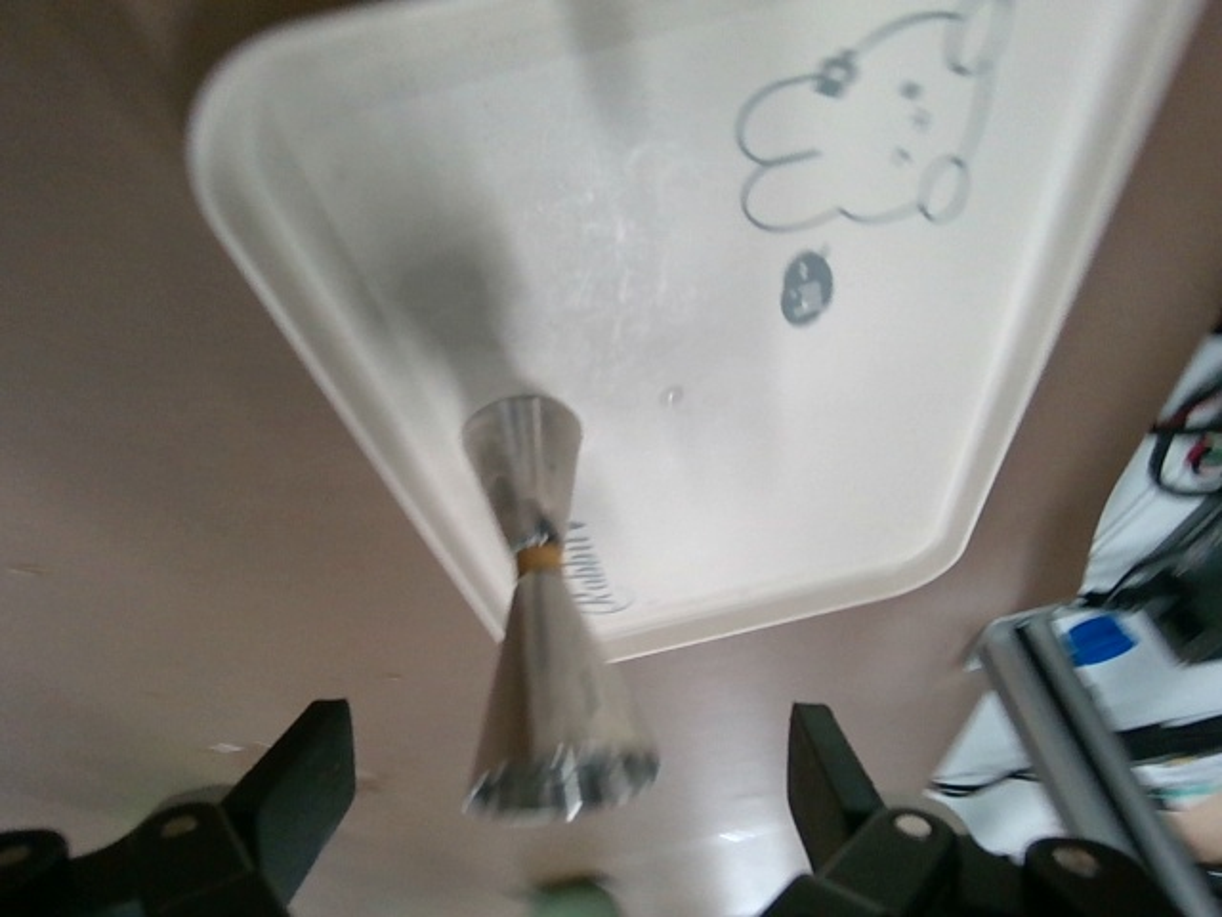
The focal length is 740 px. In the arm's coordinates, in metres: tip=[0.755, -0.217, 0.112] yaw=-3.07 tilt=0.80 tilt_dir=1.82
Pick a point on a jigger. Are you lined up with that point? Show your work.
Jigger: pixel (543, 631)
Spot straight below the gripper: (568, 732)
Offset right in the picture ~ -0.002 m
Offset up in the picture ~ -0.006 m, ignoring height (the point only appears above the landing spot because of the viewpoint)
Picture right, in the arm's axes = (cos(yaw), sin(yaw)) = (cos(-3.07), sin(-3.07)) = (-0.997, -0.072)
Picture up, in the arm's axes = (-sin(yaw), cos(yaw)) = (0.072, -0.997)
Move = offset right * picture right + offset up * picture up = -0.002 * (-0.997, -0.072) + (-0.006) * (0.072, -0.997) = (0.002, 0.006) m
Target = tip + move = (0.755, -0.217) + (0.002, 0.006) = (0.757, -0.211) m
Distance to move = sqrt(0.002**2 + 0.006**2) = 0.006 m
Lined up (within 0.02 m)? 0.006 < 0.02, so yes
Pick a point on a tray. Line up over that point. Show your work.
Tray: pixel (631, 230)
Spot straight below the gripper: (568, 732)
Offset right in the picture ~ 0.036 m
Offset up in the picture ~ 0.056 m
Picture right, in the arm's axes = (cos(yaw), sin(yaw)) = (cos(-3.07), sin(-3.07)) = (-0.997, -0.072)
Picture up, in the arm's axes = (-sin(yaw), cos(yaw)) = (0.072, -0.997)
Move = offset right * picture right + offset up * picture up = 0.036 * (-0.997, -0.072) + 0.056 * (0.072, -0.997) = (-0.032, -0.058) m
Target = tip + move = (0.755, -0.217) + (-0.032, -0.058) = (0.723, -0.275) m
Distance to move = sqrt((-0.032)**2 + (-0.058)**2) = 0.066 m
Lined up before the move (within 0.02 m)? 0.066 >= 0.02, so no
